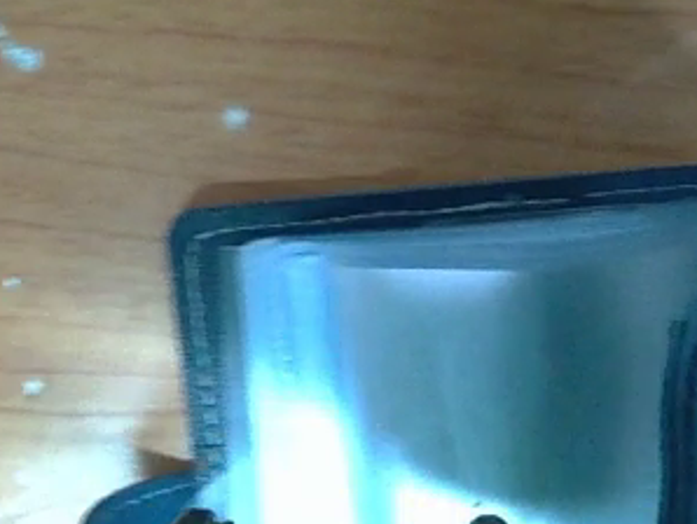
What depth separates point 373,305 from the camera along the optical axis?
5.19 inches

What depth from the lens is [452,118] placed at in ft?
0.424

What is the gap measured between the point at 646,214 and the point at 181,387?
73mm

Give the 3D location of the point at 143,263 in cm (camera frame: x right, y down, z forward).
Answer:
(-3.0, 0.0, 13.6)

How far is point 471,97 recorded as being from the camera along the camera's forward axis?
0.422 feet

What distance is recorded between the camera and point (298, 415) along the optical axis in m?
0.135

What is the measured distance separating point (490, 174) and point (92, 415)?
71 mm

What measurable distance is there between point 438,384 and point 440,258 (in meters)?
0.018

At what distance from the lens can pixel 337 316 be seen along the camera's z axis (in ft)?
0.435

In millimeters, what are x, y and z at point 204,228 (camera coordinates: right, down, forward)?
(-21, -5, 134)

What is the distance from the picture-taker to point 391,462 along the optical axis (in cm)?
13.5

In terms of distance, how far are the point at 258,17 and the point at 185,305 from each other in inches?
1.70

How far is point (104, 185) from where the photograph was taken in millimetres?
134

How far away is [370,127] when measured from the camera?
0.427ft

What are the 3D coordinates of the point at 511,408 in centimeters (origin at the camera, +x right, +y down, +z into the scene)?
(2.3, 2.1, 13.3)

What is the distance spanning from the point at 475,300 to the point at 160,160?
0.163ft

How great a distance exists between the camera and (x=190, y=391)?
0.139 m

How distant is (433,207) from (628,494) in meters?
0.050
